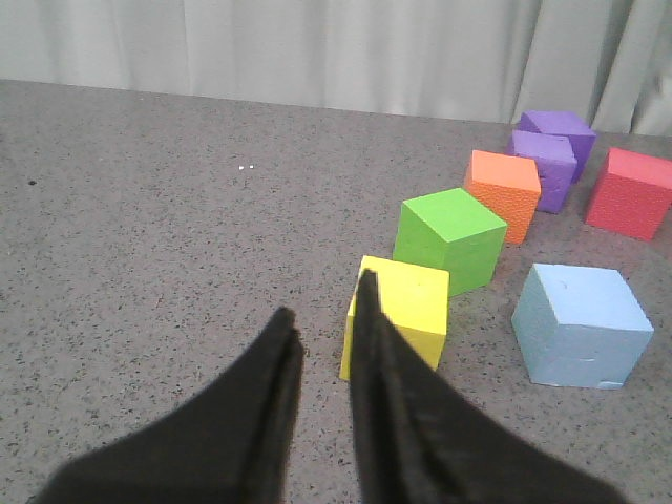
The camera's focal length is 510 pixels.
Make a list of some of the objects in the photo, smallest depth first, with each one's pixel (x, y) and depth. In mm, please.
- light blue cube: [581, 327]; 321 mm
- yellow cube: [414, 298]; 325 mm
- green cube: [452, 231]; 386 mm
- orange cube: [509, 186]; 450 mm
- red cube: [632, 191]; 483 mm
- purple cube: [554, 159]; 499 mm
- purple cube: [582, 138]; 548 mm

